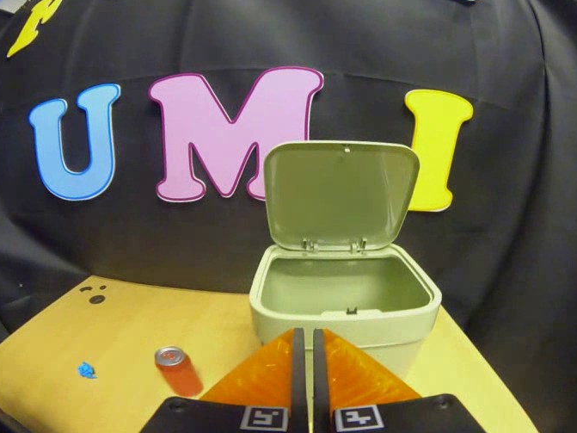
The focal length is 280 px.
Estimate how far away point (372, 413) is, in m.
0.063
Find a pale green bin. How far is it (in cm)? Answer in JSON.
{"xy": [341, 281], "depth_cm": 41.2}
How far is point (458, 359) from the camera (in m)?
0.415
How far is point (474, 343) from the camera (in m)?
0.692
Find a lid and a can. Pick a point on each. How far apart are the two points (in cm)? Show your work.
Lid: at (337, 182), depth ≈ 33.4 cm
Can: at (173, 361), depth ≈ 32.9 cm
Offset across the image ≈ 38.2 cm
Depth offset = 33.4 - 32.9 = 0.5 cm
Total distance = √(offset across the image² + depth offset²) = √(38.2² + 0.5²) = 38.2 cm
